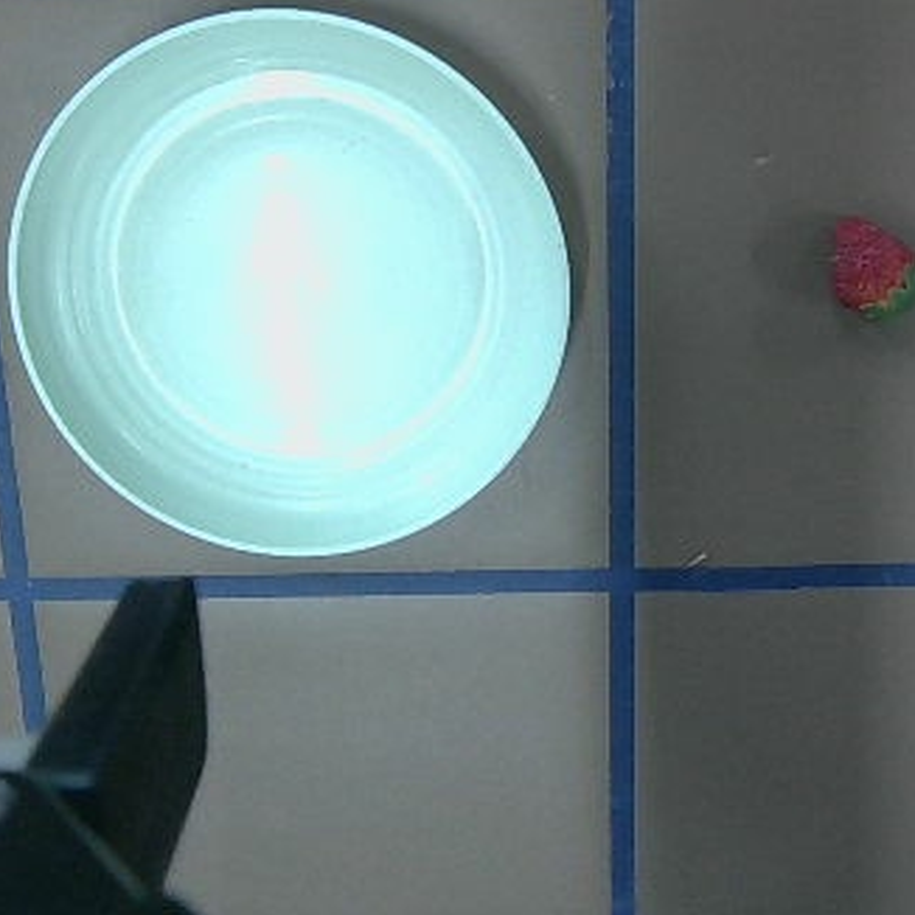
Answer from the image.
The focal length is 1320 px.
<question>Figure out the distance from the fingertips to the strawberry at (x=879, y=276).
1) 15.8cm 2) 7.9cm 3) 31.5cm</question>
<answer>3</answer>
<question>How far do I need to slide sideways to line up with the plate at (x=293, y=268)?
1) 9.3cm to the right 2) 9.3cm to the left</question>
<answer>2</answer>
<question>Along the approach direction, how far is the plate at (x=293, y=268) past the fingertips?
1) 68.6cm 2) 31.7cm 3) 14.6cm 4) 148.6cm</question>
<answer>2</answer>
